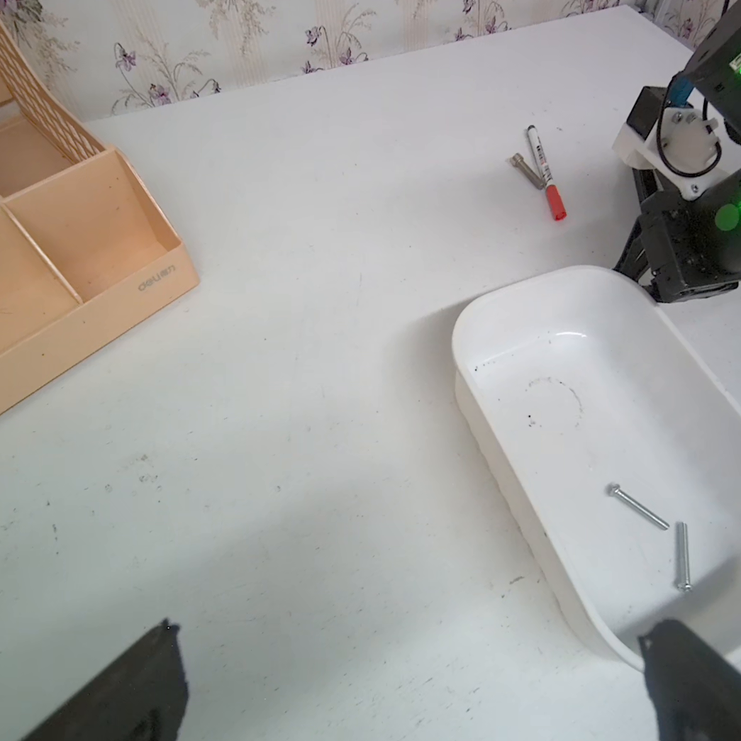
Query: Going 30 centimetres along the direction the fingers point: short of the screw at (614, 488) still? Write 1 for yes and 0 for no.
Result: 0
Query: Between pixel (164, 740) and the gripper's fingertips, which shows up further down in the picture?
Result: pixel (164, 740)
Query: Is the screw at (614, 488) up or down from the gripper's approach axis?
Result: down
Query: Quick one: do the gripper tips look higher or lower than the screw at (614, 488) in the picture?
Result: lower
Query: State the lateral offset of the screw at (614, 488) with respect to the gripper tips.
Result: right 13.9 centimetres
